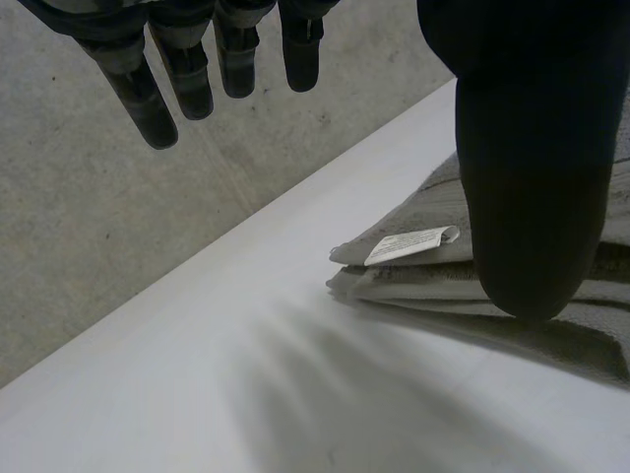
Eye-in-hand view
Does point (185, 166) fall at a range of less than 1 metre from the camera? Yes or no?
Yes.
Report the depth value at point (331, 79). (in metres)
Depth: 0.721 metres.
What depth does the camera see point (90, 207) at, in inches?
22.5 inches or so.
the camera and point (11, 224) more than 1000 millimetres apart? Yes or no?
No.
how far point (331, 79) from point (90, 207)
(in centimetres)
approx 46.8 centimetres
